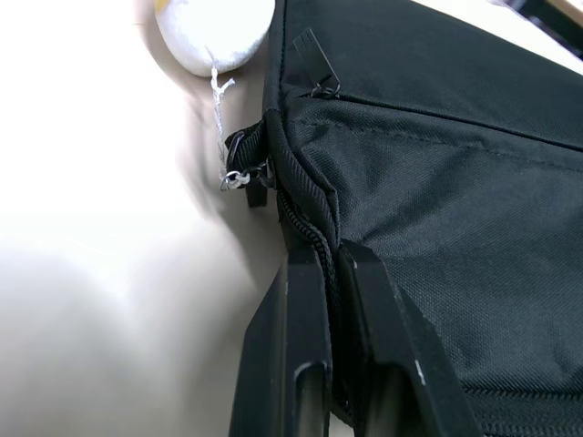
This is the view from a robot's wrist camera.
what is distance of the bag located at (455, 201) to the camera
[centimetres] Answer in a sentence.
In this image, the depth of the bag located at (455, 201) is roughly 12.4 cm.
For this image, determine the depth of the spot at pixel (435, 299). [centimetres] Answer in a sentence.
The spot at pixel (435, 299) has a depth from the camera of 10.4 cm.
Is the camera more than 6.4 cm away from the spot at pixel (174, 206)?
Yes
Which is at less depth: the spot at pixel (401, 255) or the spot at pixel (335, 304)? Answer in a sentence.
Measured from the camera, the closer of the spot at pixel (401, 255) and the spot at pixel (335, 304) is the spot at pixel (335, 304).
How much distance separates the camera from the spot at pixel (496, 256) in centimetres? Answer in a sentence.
The estimated depth of the spot at pixel (496, 256) from the camera is 12.0 cm.
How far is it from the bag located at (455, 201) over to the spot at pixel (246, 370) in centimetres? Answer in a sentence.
The bag located at (455, 201) and the spot at pixel (246, 370) are 9.6 cm apart.
